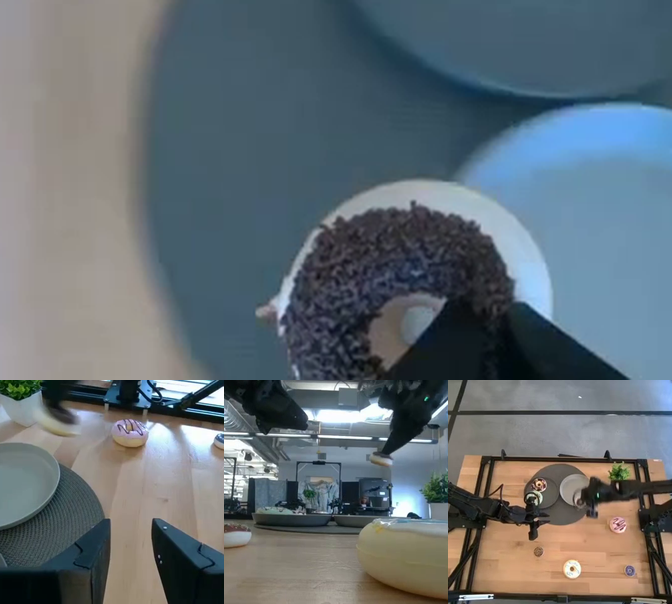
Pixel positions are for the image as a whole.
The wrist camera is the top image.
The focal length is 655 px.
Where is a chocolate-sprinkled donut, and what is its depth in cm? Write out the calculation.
Position in the image: (385, 312)
Opposite edges: (289, 349), (484, 232)
Size in pixels = sqrt((484 - 289)^2 + (349 - 232)^2) = 227 px
Real size: about 3.9 cm
Depth = focal length * real size / size in pixels = 655 * 3.9 / 227 = 11.3 cm
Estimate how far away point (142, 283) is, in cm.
24.9
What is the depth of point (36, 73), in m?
0.27
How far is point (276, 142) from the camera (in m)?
0.27
